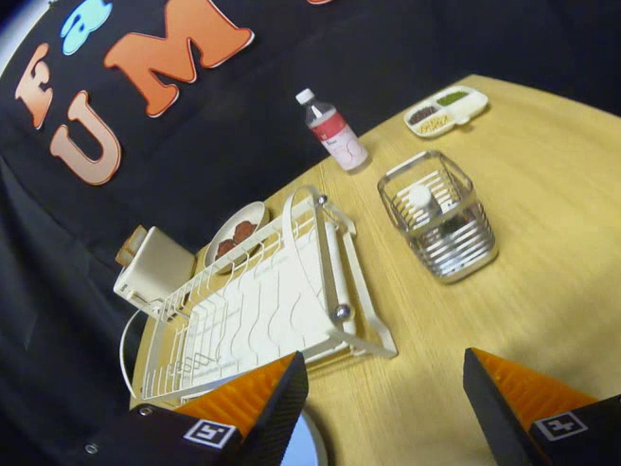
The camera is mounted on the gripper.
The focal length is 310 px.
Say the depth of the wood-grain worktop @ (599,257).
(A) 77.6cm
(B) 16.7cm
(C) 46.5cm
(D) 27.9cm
B
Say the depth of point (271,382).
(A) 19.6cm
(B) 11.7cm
B
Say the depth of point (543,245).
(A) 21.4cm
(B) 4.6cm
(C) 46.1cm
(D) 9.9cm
A
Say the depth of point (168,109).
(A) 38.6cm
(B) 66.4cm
B
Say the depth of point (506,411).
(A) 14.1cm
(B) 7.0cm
B
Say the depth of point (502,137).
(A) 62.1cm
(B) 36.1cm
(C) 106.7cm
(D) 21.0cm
B
